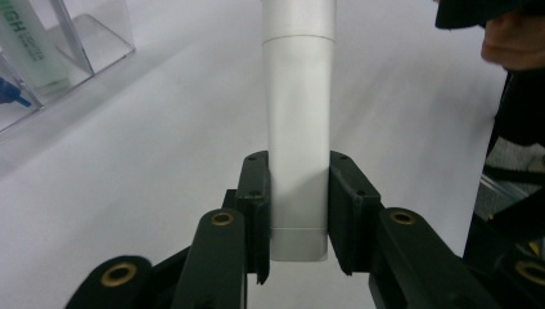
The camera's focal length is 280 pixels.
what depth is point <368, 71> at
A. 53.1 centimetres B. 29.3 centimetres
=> B. 29.3 centimetres
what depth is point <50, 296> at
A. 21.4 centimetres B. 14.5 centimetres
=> B. 14.5 centimetres
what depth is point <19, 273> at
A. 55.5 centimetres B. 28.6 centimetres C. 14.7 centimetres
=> C. 14.7 centimetres
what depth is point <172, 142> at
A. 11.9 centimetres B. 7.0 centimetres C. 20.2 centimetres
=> C. 20.2 centimetres
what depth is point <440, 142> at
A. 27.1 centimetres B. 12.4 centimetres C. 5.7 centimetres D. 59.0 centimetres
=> A. 27.1 centimetres
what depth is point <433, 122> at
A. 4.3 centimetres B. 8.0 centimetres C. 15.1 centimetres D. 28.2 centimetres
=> D. 28.2 centimetres
